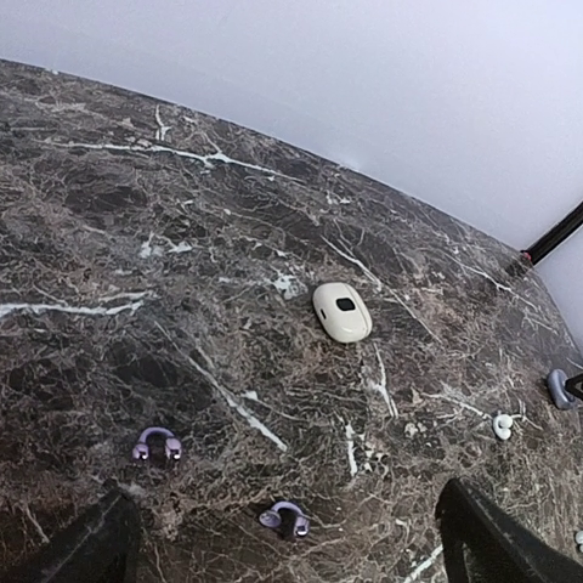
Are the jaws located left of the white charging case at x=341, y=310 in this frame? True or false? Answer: true
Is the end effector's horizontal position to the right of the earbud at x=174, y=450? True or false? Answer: true
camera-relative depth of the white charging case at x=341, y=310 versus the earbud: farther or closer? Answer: farther
